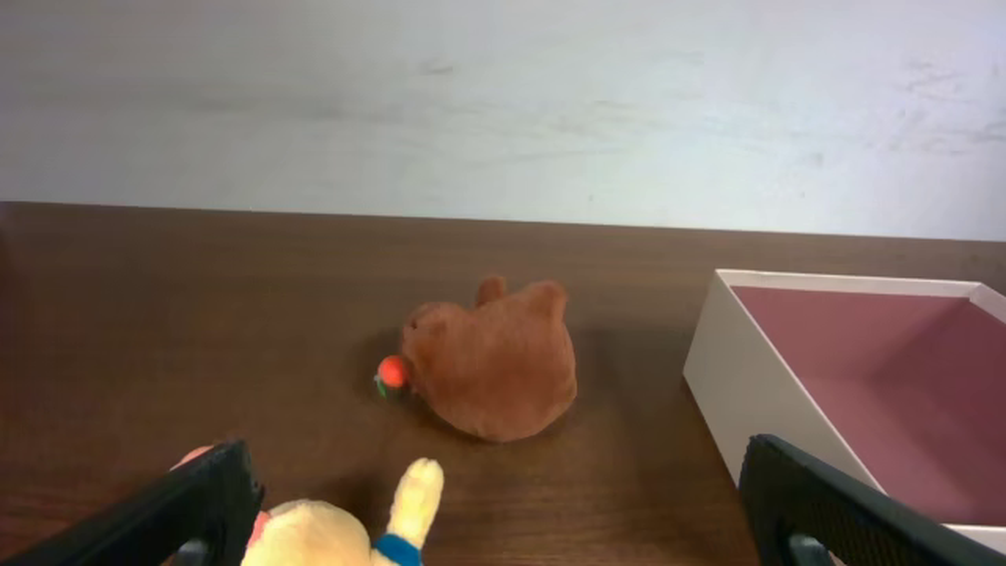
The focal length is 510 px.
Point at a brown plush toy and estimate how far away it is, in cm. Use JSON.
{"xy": [491, 363], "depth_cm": 29.7}
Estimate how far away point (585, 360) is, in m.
0.40
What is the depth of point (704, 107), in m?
0.57
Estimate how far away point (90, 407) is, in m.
0.33
